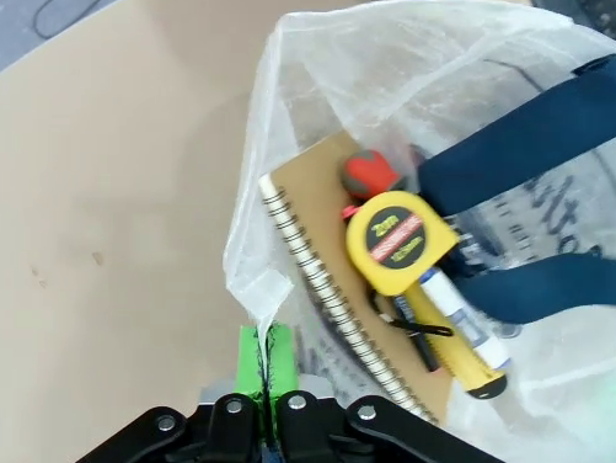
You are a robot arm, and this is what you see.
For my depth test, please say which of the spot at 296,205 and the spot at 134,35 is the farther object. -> The spot at 134,35.
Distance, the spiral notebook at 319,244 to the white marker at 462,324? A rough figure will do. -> 11 centimeters.
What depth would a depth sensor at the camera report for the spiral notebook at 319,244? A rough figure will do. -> 24 centimeters.
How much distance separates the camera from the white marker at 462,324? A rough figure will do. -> 27 centimeters.
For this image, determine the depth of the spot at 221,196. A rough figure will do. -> 34 centimeters.
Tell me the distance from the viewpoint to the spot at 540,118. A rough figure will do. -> 18 centimeters.
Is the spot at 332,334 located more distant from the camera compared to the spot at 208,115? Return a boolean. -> False
